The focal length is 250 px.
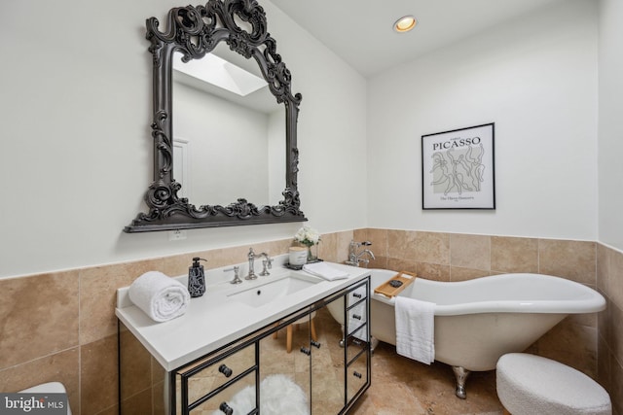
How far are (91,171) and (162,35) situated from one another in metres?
0.72

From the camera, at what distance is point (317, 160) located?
83.7 inches

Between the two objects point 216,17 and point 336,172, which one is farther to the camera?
point 336,172

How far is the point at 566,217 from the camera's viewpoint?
1.75m

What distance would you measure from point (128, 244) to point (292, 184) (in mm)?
1055

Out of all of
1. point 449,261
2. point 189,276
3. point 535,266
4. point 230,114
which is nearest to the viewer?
point 189,276

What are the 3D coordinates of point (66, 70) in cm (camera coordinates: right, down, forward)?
(-96, -54, 96)

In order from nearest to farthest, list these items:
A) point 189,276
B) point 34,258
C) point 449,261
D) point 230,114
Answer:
point 34,258 < point 189,276 < point 230,114 < point 449,261

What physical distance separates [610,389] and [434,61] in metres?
2.64

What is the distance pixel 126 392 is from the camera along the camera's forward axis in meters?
1.01

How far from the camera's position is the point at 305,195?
2004 millimetres

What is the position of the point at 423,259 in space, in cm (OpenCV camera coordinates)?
(108, 51, 236)

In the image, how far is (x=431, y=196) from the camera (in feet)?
7.57

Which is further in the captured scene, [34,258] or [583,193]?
[583,193]

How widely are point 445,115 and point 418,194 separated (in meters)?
0.76

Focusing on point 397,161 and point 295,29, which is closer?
point 295,29

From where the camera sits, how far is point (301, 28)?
197 centimetres

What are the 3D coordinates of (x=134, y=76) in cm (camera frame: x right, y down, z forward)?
(-81, -60, 113)

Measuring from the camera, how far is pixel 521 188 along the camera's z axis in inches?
75.1

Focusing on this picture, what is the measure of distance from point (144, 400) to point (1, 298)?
0.61 meters

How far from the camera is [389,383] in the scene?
1778mm

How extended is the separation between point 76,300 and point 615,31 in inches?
118

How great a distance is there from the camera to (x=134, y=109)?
3.70 ft
